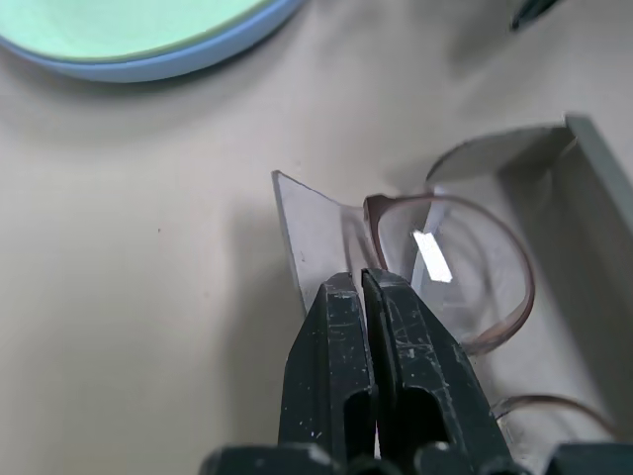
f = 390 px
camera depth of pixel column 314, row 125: 183 mm.
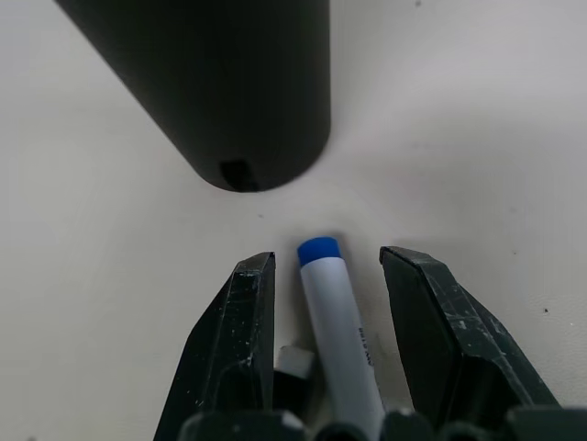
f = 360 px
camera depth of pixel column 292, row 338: 113 mm.
